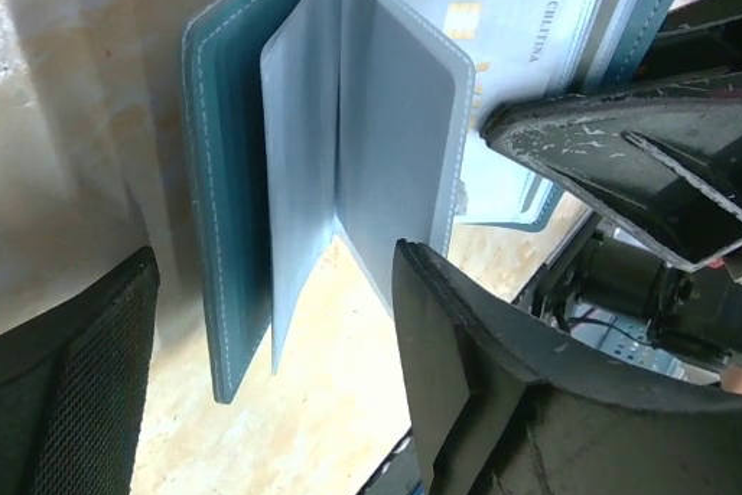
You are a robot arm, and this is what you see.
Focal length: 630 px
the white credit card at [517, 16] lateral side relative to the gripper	right
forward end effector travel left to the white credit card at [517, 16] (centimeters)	4.9
